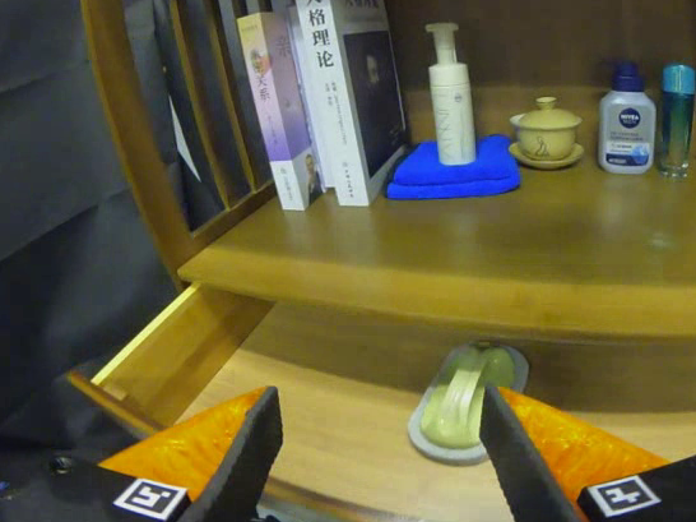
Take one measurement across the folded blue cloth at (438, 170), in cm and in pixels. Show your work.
Actual size ≈ 12.6 cm
Edges: (392, 176), (515, 162)
Size in the image = sqrt((515 - 392)^2 + (176 - 162)^2) = 124 px
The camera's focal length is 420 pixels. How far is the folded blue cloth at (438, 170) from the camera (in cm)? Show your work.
Distance = focal length * actual size / size in the image = 420 * 12.6 / 124 = 42.7 cm
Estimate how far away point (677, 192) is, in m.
0.347
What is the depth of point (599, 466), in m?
0.080
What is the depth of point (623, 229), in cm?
30.6
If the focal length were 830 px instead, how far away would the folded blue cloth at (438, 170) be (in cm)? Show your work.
Distance = focal length * actual size / size in the image = 830 * 12.6 / 124 = 84.3 cm
